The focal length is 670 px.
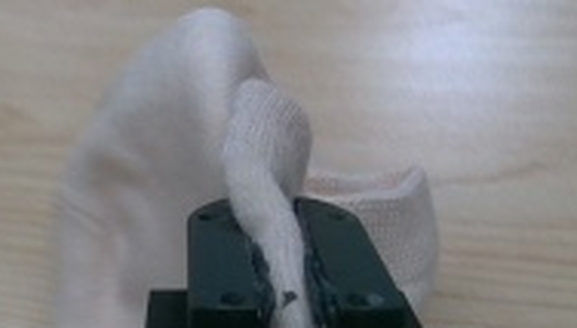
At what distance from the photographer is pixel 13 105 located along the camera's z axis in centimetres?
19.7

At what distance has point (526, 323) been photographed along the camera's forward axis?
5.91 inches

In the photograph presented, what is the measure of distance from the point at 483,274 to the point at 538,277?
0.040ft

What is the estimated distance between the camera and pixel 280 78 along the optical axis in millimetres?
205

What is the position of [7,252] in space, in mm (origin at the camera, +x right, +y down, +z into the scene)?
(-71, 22, 161)

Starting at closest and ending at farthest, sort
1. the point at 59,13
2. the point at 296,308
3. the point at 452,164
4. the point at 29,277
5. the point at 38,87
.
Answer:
the point at 296,308
the point at 29,277
the point at 452,164
the point at 38,87
the point at 59,13

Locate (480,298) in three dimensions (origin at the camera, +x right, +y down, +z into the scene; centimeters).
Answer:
(4.3, 3.1, 15.4)

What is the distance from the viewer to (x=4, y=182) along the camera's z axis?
0.581 ft

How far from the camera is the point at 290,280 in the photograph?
0.285 feet

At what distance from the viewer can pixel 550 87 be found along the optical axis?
0.202 m

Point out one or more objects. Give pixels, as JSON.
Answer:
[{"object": "pale pink sock", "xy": [179, 142]}]

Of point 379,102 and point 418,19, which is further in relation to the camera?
point 418,19

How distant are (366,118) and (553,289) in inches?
2.65

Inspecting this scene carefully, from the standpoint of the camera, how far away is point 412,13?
0.225m

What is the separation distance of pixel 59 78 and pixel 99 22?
0.095 feet

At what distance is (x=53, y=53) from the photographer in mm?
214

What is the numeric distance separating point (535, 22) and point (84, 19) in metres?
0.146

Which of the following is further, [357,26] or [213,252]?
[357,26]
